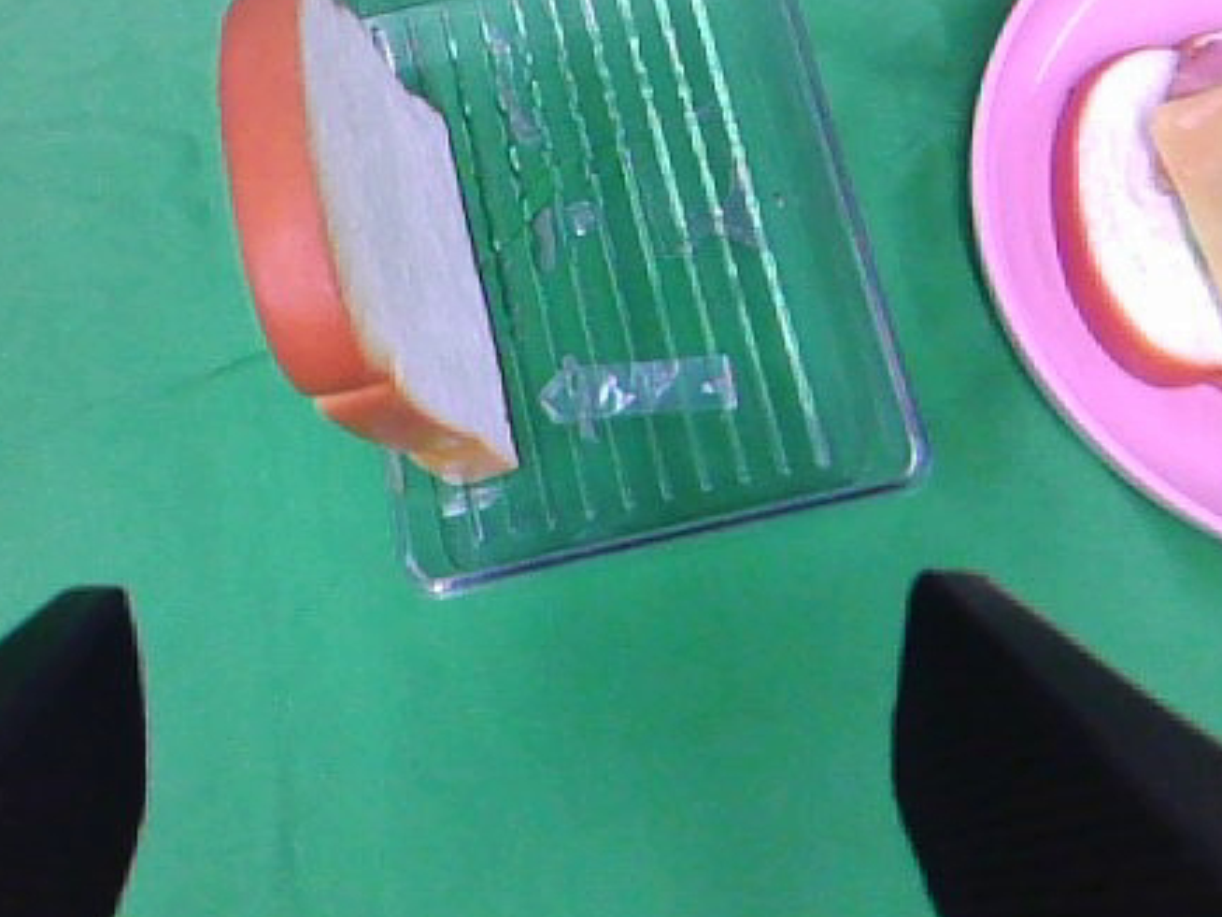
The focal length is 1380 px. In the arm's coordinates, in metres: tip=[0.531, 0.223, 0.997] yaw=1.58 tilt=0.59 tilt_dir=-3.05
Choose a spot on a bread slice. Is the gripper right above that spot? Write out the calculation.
Bread slice: pixel (346, 200)
Going straight down, the gripper lands at: (546, 644)
Gap right in the image ≈ -0.040 m
Gap up in the image ≈ 0.091 m
Image right, in the arm's axes = (cos(yaw), sin(yaw)) = (cos(1.58), sin(1.58)) = (-0.009, 1.000)
Image up, in the arm's axes = (-sin(yaw), cos(yaw)) = (-1.000, -0.009)
Move = gap right · image right + gap up · image up = -0.040 · (-0.009, 1.000) + 0.091 · (-1.000, -0.009) = (-0.091, -0.041) m
New position = tip + move = (0.531, 0.223) + (-0.091, -0.041) = (0.440, 0.182) m
Length of the move = √((-0.091)² + (-0.041)²) = 0.100 m
Lined up (within 0.02 m)? 0.100 ≥ 0.02, so no
